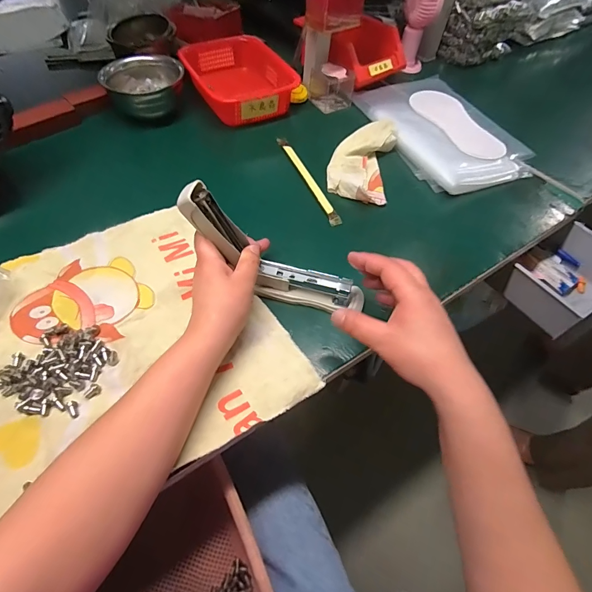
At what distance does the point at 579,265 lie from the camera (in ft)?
1.831

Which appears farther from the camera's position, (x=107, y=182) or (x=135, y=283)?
(x=107, y=182)

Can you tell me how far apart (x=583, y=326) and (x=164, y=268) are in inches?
44.51

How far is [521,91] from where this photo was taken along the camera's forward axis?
84.9cm

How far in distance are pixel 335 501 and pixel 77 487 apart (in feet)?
2.635

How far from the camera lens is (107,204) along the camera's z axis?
24.86 inches

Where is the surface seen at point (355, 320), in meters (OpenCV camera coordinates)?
(0.050, 0.021, 0.318)

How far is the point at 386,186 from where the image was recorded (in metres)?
0.524

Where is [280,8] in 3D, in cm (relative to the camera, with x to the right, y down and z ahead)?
(-3.9, -69.9, 85.9)

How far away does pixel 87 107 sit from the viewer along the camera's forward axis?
593 mm

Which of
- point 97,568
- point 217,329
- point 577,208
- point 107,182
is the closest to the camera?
point 97,568

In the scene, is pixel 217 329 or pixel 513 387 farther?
pixel 513 387

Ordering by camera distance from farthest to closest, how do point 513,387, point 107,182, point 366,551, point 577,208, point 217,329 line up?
point 513,387, point 366,551, point 107,182, point 577,208, point 217,329

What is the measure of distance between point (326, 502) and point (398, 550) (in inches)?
7.05

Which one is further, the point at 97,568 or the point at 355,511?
the point at 355,511

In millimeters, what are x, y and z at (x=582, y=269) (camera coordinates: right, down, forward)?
(420, -40, 554)

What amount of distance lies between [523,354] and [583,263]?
2.407ft

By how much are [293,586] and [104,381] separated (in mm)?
293

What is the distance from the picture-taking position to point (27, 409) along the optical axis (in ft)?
1.030

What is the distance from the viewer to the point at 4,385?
12.80 inches

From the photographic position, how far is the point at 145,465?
0.845 ft

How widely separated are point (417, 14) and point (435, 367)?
711 millimetres

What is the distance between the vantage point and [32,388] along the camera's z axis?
32.3 centimetres
